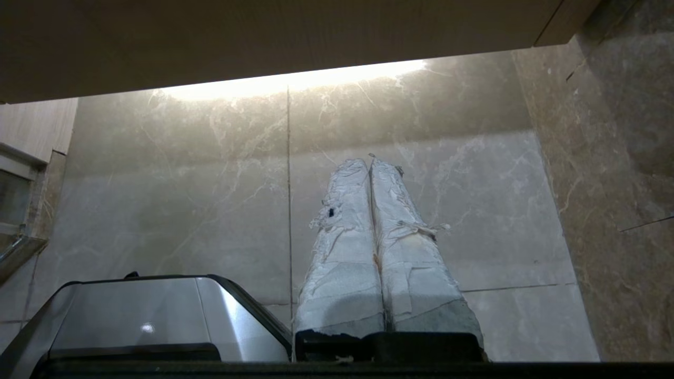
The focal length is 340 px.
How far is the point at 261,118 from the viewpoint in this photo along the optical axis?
0.83 metres

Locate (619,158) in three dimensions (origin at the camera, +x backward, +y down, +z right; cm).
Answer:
(-53.1, -5.3, 44.4)

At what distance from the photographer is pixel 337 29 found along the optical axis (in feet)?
1.75

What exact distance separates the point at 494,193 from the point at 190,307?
0.61m

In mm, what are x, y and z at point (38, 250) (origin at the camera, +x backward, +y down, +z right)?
(-762, 132, -674)

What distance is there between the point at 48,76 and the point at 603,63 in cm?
93.0

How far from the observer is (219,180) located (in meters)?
0.78

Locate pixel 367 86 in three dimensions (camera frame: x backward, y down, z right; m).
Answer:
(-0.828, -0.255, 0.071)

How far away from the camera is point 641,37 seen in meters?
0.47

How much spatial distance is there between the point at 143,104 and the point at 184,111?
0.12m

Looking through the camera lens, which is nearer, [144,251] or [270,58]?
[270,58]

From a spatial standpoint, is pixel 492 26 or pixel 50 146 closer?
pixel 492 26

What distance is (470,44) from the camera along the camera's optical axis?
1.908 feet

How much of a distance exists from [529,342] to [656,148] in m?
0.40

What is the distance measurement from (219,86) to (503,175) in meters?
0.71

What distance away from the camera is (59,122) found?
82.5 cm

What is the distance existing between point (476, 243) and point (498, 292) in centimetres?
10.2

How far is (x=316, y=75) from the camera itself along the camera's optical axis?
0.85 metres

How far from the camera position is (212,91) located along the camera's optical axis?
0.86 metres

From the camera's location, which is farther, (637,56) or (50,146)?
(50,146)

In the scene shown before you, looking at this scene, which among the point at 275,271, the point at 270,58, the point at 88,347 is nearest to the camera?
the point at 88,347

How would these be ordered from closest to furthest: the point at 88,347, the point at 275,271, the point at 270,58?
the point at 88,347 < the point at 270,58 < the point at 275,271

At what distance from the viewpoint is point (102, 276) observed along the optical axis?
0.74 metres
